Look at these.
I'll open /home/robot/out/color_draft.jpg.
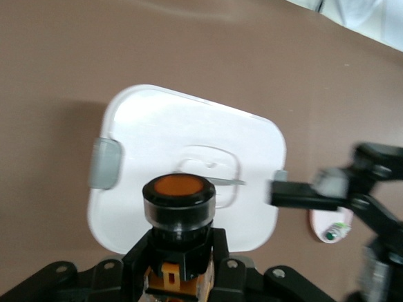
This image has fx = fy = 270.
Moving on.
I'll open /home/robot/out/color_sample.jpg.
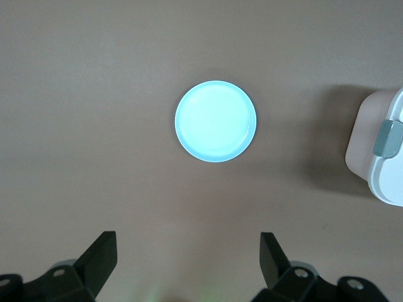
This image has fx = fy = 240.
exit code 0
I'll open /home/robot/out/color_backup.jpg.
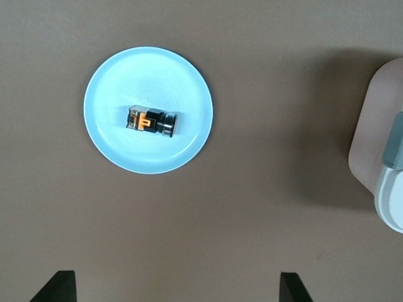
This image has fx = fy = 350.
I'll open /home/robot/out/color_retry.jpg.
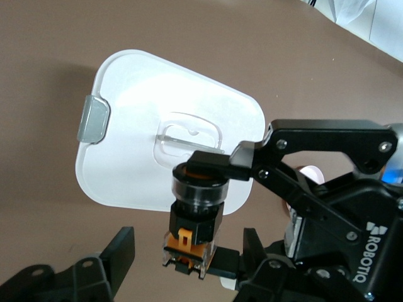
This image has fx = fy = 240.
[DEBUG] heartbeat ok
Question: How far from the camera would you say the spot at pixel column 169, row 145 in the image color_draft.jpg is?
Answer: 382 mm

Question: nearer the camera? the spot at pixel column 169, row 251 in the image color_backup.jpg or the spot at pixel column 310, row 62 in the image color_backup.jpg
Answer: the spot at pixel column 310, row 62 in the image color_backup.jpg

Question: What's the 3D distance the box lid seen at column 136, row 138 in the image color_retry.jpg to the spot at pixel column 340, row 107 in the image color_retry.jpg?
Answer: 778 mm

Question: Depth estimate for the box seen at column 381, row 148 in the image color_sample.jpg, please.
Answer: 425 mm

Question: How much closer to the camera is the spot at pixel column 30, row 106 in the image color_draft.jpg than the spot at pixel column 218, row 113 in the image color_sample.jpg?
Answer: 135 mm

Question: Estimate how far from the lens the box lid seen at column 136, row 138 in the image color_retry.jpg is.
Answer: 363 mm

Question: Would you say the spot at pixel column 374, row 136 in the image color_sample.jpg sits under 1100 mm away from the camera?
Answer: yes

